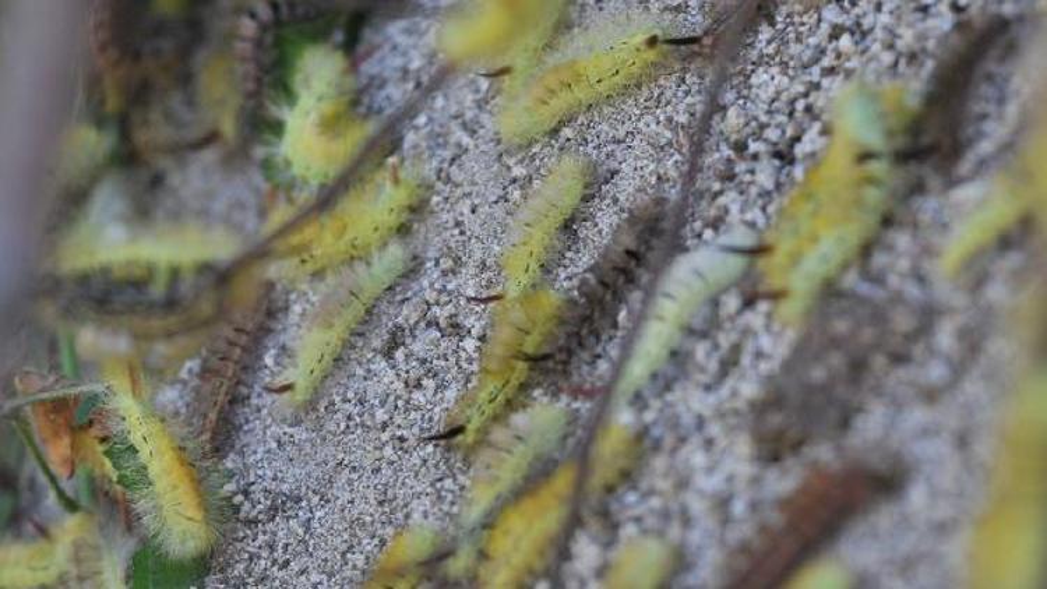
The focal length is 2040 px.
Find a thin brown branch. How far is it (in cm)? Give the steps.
Position in the image: (341, 179)
Opposite edges: (196, 293), (453, 70)
Size in the image = √((453 - 196)² + (293 - 70)²) = 340 px
True size ≈ 5.5 cm
Distance from the camera = focal length × true size / size in the image = 2040 × 5.5 / 340 = 33.0 cm
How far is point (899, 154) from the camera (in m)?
0.258
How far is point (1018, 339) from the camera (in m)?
0.242
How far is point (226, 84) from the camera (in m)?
0.363
